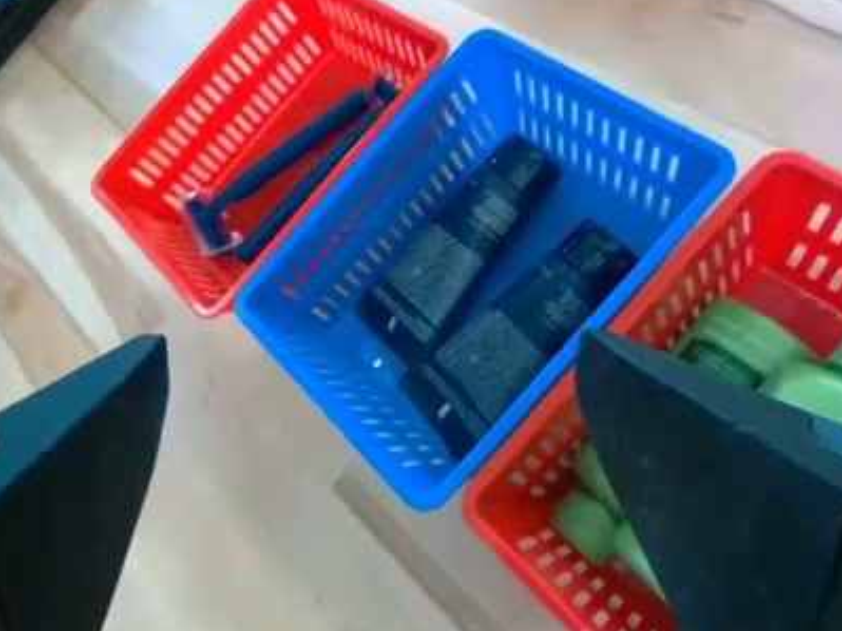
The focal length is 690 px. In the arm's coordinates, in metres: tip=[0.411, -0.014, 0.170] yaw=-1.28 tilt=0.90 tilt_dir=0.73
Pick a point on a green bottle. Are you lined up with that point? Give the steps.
Green bottle: at (737, 342)
Where the gripper would land if lowered straight down: (572, 479)
Offset right in the image ≈ 0.060 m
Offset up in the image ≈ 0.039 m
Image right, in the arm's axes = (cos(yaw), sin(yaw)) = (cos(-1.28), sin(-1.28)) = (0.287, -0.958)
Image up, in the arm's axes = (-sin(yaw), cos(yaw)) = (0.958, 0.287)
Move = offset right · image right + offset up · image up = 0.060 · (0.287, -0.958) + 0.039 · (0.958, 0.287) = (0.055, -0.046) m
New position = tip + move = (0.411, -0.014) + (0.055, -0.046) = (0.466, -0.060) m
Length of the move = √(0.055² + (-0.046)²) = 0.072 m
Lined up (within 0.02 m)? 0.072 ≥ 0.02, so no
